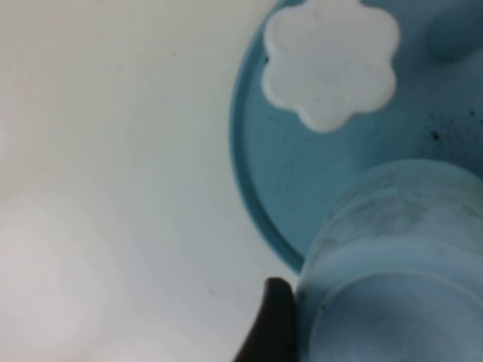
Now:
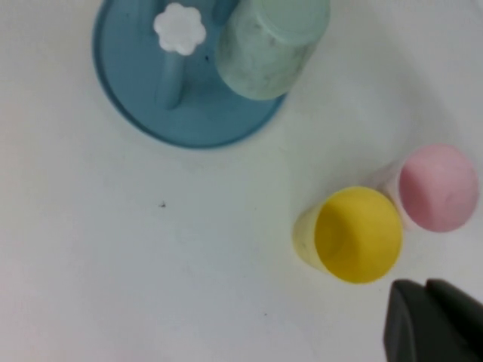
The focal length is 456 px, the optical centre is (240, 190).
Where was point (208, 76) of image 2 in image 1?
[411, 154]
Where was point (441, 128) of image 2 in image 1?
out of view
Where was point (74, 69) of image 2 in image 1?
[187, 153]
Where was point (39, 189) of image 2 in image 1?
[147, 336]
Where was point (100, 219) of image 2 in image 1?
out of view
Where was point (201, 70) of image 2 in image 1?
[397, 143]
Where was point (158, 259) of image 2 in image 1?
out of view
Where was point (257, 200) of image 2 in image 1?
out of view
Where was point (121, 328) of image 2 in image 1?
out of view
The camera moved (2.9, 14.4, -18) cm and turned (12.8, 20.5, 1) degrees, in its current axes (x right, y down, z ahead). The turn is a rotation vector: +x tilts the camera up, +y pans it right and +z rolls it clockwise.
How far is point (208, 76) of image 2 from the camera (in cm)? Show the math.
Match in image 1: (411, 154)
Lens distortion: small
Corrected for the turn = (411, 154) rotated by (-12.8, -20.5, -1) degrees = (241, 255)
Parallax in y = 255 − 76 = 179 px
Pixels from centre = 255 − 190 = 65 px
Depth = (focal length × move down − pixels from centre × move ahead) ÷ parallax = (456 × 14.4 − 65 × (-18)) ÷ 179 = (6566.4 − (-1170)) ÷ 179 = 7736.4 ÷ 179 = 43.2 cm
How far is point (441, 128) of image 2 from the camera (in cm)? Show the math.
Match in image 1: out of view, so can't triangulate
Estimated depth ≈ 48.4 cm
